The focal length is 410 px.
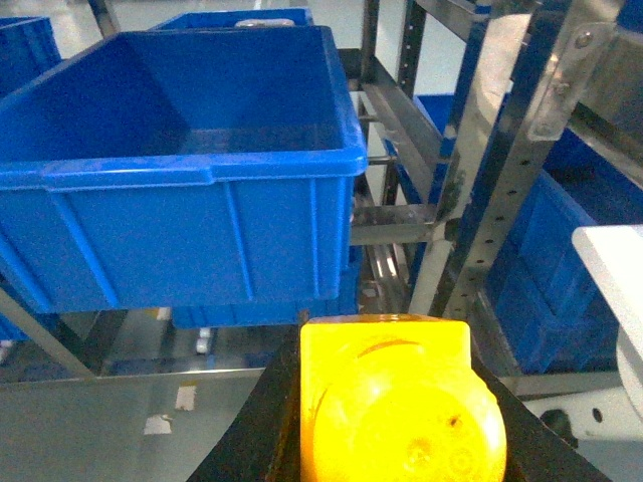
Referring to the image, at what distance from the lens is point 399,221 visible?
1.791 feet

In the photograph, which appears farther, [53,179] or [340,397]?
[53,179]

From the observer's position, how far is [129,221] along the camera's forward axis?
32.3 cm

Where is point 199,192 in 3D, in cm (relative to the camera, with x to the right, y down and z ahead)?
(-10.0, -4.3, 30.8)

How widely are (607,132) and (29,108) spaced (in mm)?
602

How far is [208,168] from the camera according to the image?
287mm

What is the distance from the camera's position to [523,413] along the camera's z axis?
0.227 ft

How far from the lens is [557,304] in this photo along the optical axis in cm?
61.9

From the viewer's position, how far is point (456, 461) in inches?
2.26

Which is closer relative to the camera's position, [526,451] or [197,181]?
[526,451]

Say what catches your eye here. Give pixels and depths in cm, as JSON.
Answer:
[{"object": "yellow block", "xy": [397, 403], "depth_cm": 6.3}, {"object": "deep blue crate", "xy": [192, 181], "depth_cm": 28.9}]

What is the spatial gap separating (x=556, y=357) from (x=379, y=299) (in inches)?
15.57

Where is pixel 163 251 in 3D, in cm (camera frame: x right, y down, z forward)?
(-14.4, 0.2, 35.0)

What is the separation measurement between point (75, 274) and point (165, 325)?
0.666 metres

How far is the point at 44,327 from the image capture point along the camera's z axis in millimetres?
679

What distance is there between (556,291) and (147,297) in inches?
22.32

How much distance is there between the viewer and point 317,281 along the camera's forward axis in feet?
1.267

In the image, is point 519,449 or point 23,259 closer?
point 519,449
